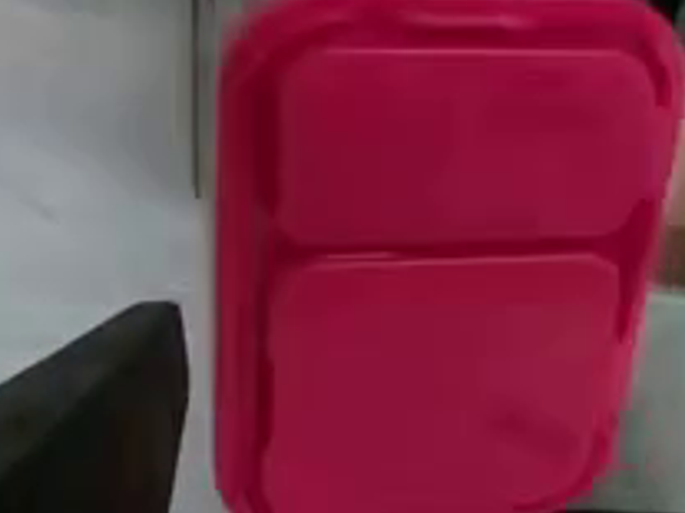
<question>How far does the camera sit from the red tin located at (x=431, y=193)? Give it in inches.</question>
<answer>around 4.3 in</answer>
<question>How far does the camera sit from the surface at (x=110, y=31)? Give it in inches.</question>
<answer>around 7.0 in</answer>
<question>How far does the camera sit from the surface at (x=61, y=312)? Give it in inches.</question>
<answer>around 8.0 in</answer>
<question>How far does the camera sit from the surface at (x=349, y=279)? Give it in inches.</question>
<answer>around 4.4 in</answer>
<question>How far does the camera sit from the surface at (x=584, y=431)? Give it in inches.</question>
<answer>around 5.0 in</answer>
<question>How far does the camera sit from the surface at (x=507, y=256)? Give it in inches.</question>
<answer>around 4.5 in</answer>
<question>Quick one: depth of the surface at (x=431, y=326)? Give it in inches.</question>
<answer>around 4.6 in</answer>
